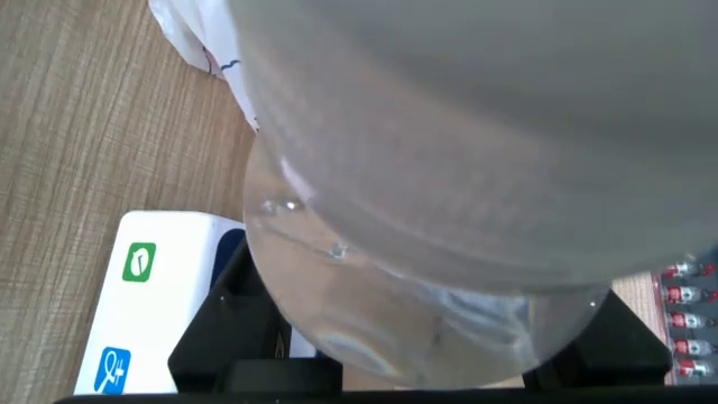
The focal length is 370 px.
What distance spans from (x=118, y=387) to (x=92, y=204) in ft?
0.270

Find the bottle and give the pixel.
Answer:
(450,168)

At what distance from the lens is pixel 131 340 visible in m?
0.154

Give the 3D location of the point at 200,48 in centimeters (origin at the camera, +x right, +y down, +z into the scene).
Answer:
(-9.8, -9.4, 22.6)

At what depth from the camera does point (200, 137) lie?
0.754 feet

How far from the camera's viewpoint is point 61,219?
159mm

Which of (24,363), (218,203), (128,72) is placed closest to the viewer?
(24,363)

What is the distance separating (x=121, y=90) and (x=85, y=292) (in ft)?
0.330

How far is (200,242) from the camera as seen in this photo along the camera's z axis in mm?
158

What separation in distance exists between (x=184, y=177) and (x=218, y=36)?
85 millimetres

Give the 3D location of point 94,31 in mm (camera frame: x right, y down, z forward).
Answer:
(-127, -81, 175)

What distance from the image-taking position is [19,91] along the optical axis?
0.148 m

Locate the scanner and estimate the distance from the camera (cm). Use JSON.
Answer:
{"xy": [141, 303], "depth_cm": 15.7}

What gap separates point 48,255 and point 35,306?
0.021 metres

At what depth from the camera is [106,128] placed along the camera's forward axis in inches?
7.01

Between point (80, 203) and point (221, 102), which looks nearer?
point (80, 203)

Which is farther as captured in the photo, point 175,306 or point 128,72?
point 128,72

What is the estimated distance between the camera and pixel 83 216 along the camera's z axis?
167 millimetres

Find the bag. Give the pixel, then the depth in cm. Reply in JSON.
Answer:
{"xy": [193, 31], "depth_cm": 21.6}

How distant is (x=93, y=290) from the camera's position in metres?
0.169
